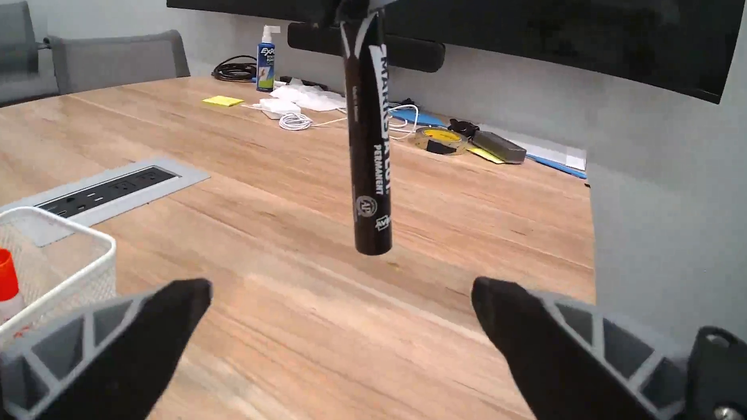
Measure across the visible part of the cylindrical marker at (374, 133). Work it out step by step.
Actual size ~ 1.7 cm
Endpoints: (349, 135), (388, 132)
Apparent size = sqrt((388 - 349)**2 + (135 - 132)**2) = 39 px
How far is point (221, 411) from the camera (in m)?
0.240
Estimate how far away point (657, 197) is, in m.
0.927
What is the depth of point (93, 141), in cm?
62.9
